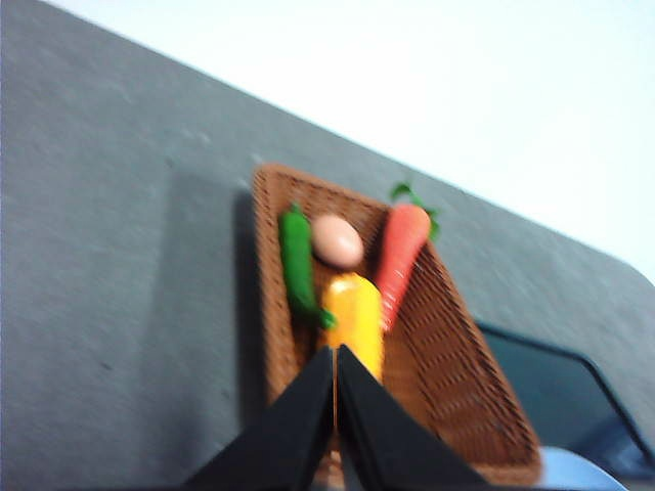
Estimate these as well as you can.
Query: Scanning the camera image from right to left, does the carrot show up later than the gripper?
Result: No
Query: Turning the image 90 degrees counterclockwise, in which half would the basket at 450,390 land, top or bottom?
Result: Top
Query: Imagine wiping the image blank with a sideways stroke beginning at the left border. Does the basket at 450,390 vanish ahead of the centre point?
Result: No
